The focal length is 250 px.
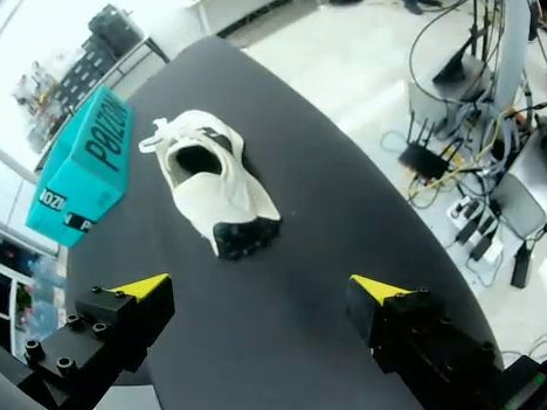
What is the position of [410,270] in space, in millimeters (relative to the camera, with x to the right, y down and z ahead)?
(133, 66, 208)

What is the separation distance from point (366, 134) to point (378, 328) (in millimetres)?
1239

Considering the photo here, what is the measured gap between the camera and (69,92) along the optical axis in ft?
6.197

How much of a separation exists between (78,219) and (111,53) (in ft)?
8.287

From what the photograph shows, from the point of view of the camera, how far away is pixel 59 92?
5.951ft

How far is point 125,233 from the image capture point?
413 millimetres

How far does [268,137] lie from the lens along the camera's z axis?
36.5 cm

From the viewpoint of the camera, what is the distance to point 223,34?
102.63 inches

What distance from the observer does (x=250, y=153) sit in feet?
1.194

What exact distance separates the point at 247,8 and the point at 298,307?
3454mm

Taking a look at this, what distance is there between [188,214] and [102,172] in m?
0.356

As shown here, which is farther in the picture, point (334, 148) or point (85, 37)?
point (85, 37)

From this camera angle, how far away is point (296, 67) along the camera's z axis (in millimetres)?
1726

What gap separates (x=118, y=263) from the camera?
384mm

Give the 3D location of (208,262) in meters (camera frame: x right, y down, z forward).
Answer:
(-0.083, 0.075, 0.307)

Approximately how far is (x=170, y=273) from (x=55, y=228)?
1.327ft

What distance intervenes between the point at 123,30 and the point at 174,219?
105.60 inches

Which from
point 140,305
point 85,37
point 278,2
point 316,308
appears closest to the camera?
point 140,305

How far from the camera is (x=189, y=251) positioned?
32.7 centimetres

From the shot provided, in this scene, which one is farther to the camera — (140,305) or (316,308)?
(316,308)

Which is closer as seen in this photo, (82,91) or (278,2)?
(82,91)

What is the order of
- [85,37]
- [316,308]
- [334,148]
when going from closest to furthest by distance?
[316,308]
[334,148]
[85,37]

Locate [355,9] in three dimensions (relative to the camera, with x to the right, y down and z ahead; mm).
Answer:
(885, -1975, 1846)
